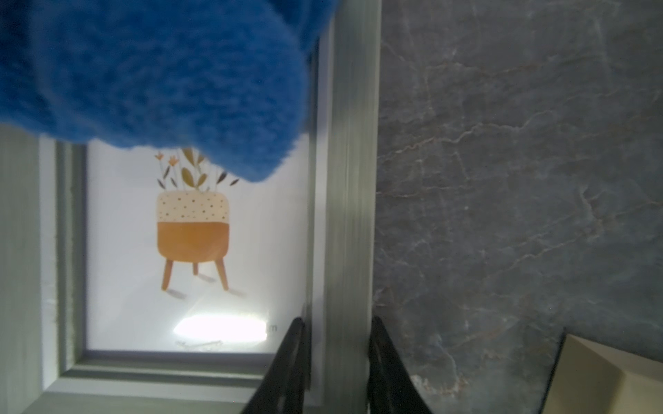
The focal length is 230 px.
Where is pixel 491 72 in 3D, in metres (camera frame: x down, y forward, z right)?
(-0.053, 0.101, 0.070)

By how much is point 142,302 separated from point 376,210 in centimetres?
11.1

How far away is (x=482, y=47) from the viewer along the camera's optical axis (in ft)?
0.33

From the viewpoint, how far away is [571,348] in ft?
0.33

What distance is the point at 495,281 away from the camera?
4.08 inches

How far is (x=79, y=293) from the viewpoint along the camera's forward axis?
10.3 cm

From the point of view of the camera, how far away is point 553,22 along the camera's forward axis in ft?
0.33

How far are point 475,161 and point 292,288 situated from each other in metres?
0.10

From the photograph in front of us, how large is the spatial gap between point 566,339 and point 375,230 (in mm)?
96

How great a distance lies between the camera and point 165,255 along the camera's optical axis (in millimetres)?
102

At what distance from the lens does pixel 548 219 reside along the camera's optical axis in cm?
10.2

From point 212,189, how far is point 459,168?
0.356ft

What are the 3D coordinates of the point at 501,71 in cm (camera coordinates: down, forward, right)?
(-5.3, 10.1, 7.4)

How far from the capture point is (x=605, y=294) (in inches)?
4.06

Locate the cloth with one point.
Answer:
(144, 72)
